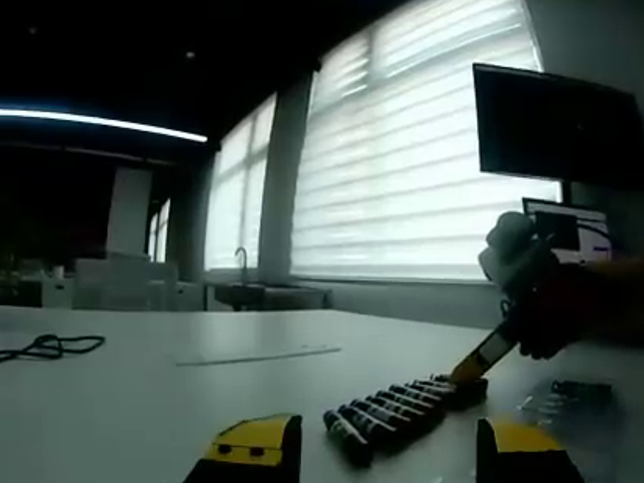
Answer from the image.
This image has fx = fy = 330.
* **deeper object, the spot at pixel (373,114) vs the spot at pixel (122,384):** The spot at pixel (373,114)
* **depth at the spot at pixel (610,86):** 83 centimetres
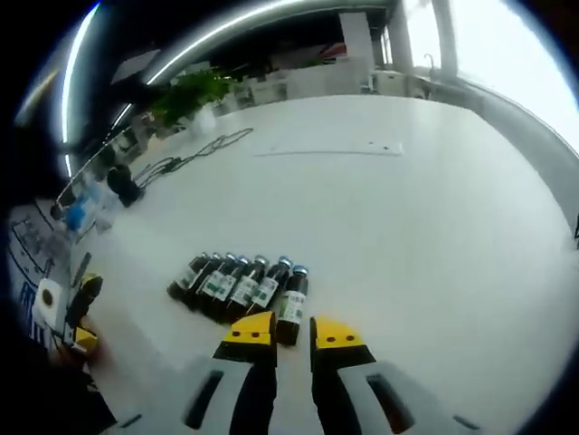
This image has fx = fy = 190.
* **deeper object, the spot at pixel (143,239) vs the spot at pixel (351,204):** The spot at pixel (143,239)
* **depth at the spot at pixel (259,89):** 353 centimetres
